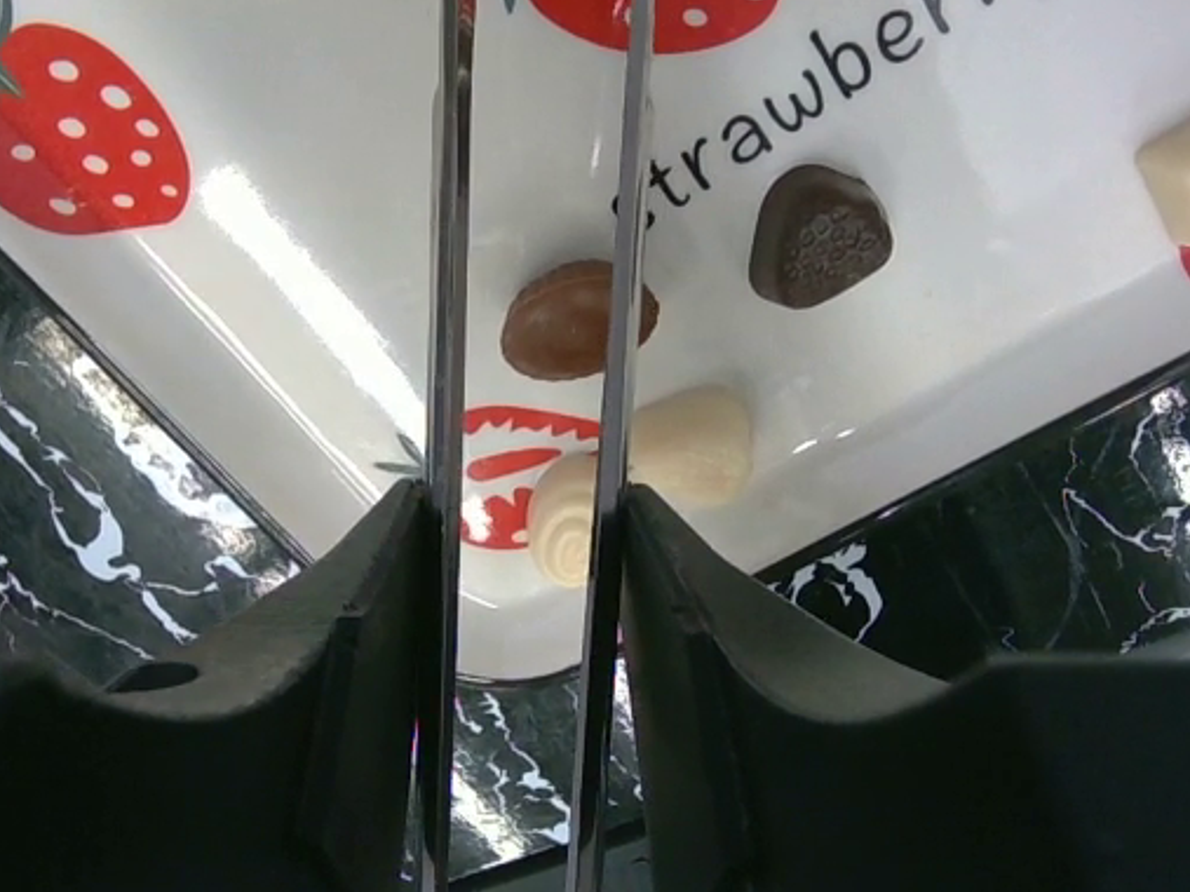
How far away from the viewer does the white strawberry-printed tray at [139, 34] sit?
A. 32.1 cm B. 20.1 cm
B
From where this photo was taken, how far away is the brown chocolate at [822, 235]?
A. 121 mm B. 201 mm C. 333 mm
B
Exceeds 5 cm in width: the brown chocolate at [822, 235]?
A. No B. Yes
A
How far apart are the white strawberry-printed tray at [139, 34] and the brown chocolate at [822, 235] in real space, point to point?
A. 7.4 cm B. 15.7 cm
B
